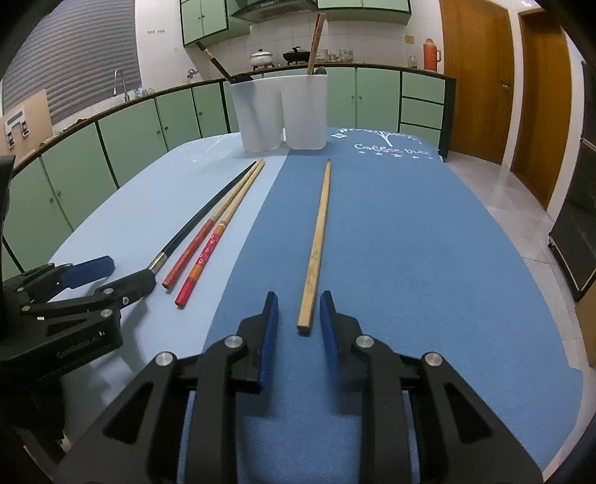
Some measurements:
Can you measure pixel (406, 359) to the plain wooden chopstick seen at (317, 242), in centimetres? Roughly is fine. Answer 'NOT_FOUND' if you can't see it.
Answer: about 11 centimetres
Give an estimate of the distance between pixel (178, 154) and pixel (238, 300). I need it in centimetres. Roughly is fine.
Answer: about 43 centimetres
